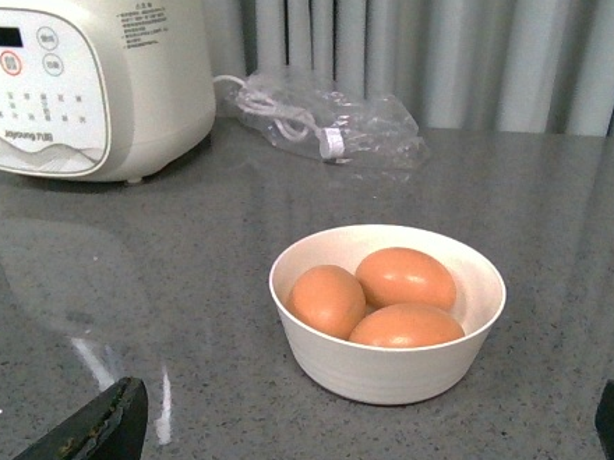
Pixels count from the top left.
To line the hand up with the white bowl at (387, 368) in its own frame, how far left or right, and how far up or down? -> You'd move 2.2 cm right and 9.0 cm down.
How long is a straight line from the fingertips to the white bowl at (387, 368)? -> The gap is 14.8 cm.
